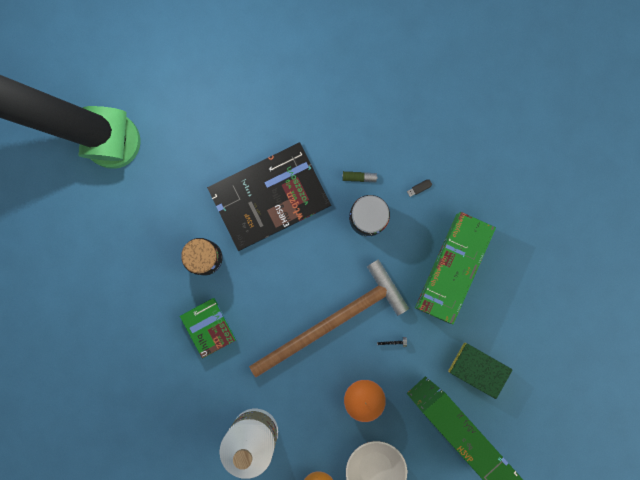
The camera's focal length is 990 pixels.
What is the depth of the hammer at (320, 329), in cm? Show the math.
Actual span: about 31.4 cm
Edges: (252, 372), (393, 284)
Span in pixels = sqrt((393 - 252)^2 + (372 - 284)^2) = 166 px
Distance from the camera = focal length * actual span / span in pixels = 990 * 31.4 / 166 = 187.3 cm
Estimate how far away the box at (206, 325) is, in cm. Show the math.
Actual span: about 8.6 cm
Edges: (197, 307), (218, 348)
Span in pixels = sqrt((218 - 197)^2 + (348 - 307)^2) = 46 px
Distance from the camera = focal length * actual span / span in pixels = 990 * 8.6 / 46 = 185.1 cm
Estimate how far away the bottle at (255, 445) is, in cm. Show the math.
Actual span: about 8.3 cm
Edges: (227, 432), (272, 454)
Span in pixels = sqrt((272 - 227)^2 + (454 - 432)^2) = 50 px
Distance from the camera = focal length * actual span / span in pixels = 990 * 8.3 / 50 = 164.3 cm
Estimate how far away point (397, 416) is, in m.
1.888
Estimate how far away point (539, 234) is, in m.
1.905
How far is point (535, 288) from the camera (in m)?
1.900
